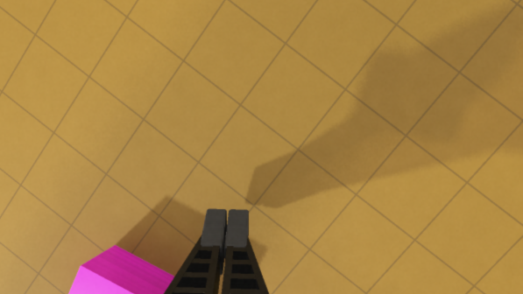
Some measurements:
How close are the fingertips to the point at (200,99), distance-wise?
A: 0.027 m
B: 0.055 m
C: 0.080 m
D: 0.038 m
B
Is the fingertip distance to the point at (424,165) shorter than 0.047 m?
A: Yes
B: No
B
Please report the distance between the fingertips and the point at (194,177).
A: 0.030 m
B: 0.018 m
A
